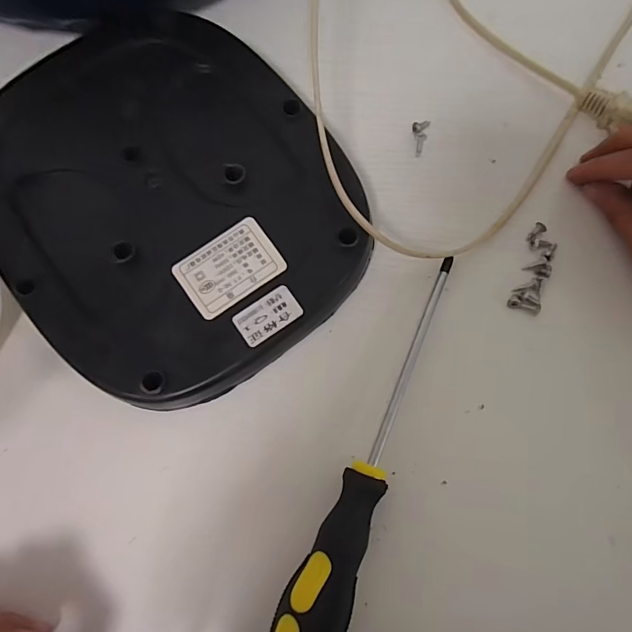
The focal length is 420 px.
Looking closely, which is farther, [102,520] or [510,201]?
[510,201]

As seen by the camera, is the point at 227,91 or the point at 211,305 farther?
the point at 227,91

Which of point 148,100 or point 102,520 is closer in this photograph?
point 102,520

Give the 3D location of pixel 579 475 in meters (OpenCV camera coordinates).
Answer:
(0.135, 0.082, 0.198)

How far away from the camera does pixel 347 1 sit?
28.5 centimetres

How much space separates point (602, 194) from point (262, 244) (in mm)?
192

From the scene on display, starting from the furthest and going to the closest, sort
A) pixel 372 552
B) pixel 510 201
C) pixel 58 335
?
pixel 510 201 > pixel 58 335 > pixel 372 552

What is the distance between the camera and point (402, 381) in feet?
0.686

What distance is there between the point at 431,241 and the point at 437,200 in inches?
1.14

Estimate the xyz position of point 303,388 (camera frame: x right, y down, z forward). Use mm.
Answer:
(-6, 40, 224)

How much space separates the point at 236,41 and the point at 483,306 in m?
0.210

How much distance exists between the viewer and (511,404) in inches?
8.37

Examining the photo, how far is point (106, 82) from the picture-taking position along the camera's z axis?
262mm

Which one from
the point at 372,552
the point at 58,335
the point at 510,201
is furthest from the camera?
the point at 510,201

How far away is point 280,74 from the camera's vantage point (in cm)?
25.6

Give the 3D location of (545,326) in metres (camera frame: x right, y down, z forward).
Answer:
(0.127, 0.006, 0.222)

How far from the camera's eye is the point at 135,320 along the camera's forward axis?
0.704 feet

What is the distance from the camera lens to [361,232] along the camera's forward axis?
21.7 centimetres

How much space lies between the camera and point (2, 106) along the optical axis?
10.35 inches

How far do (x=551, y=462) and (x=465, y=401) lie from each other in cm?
5.3

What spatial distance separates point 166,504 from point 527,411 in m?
0.195

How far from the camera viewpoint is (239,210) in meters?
0.231

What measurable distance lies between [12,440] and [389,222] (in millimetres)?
234
